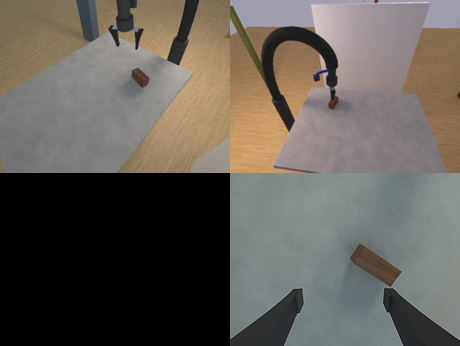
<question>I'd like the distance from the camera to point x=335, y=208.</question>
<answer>28.9 cm</answer>
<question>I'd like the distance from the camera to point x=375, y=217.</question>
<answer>30.0 cm</answer>
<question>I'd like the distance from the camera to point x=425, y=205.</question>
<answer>30.5 cm</answer>
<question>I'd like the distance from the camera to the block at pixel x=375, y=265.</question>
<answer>26.8 cm</answer>
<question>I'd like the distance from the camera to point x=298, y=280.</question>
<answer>31.0 cm</answer>
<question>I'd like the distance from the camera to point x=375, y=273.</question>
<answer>27.1 cm</answer>
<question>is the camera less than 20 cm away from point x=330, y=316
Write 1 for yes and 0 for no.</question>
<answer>0</answer>
